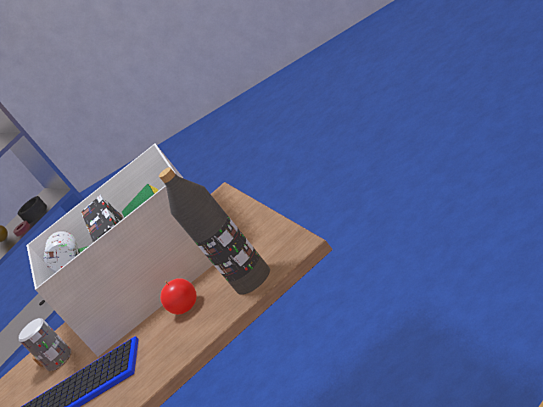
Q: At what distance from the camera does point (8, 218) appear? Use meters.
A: 6.48 meters
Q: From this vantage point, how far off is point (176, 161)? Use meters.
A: 5.80 meters
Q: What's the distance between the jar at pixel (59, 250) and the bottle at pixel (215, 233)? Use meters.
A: 0.49 meters
